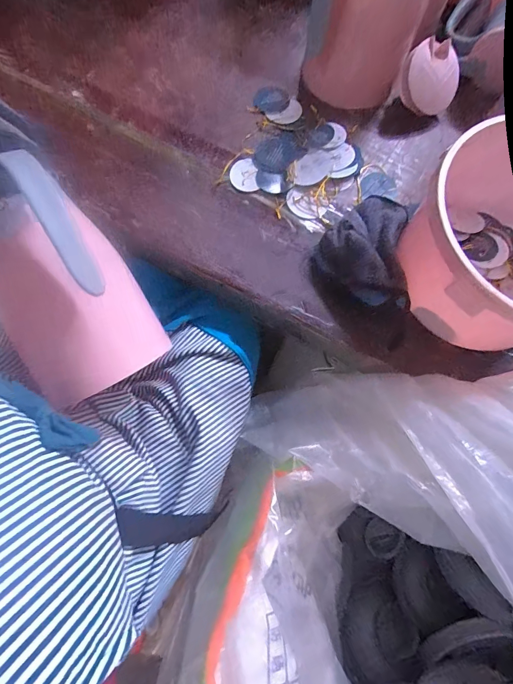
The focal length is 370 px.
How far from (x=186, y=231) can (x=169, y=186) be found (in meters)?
0.07

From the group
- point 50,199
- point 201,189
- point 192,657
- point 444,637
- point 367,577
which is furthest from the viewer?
point 367,577

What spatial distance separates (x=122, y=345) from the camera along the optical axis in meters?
0.35

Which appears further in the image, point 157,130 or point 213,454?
point 157,130

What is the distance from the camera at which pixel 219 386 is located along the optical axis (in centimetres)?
47.5

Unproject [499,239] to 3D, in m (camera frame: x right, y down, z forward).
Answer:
(0.302, -0.127, 0.461)

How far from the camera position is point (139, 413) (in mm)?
447

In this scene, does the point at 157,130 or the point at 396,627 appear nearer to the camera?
the point at 157,130

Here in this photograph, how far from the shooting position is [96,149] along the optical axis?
0.49m

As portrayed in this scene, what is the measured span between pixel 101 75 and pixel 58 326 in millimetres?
417

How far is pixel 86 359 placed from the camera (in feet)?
1.14

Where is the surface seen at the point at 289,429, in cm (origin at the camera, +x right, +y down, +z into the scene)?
(4.0, 10.7, 45.2)

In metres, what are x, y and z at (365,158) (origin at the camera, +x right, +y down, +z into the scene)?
(0.148, -0.248, 0.503)

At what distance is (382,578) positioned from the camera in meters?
0.62

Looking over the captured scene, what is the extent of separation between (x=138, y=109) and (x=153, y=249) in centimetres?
20.9

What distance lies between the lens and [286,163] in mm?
492

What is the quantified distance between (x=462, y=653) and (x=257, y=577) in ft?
1.19

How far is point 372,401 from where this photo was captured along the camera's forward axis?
40.6 cm

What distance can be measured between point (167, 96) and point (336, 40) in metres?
0.24

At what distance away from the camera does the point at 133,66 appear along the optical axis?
0.55 m

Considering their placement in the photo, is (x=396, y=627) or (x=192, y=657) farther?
(x=396, y=627)

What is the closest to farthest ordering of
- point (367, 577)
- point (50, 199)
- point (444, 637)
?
point (50, 199)
point (444, 637)
point (367, 577)

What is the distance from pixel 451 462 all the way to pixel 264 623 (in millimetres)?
254
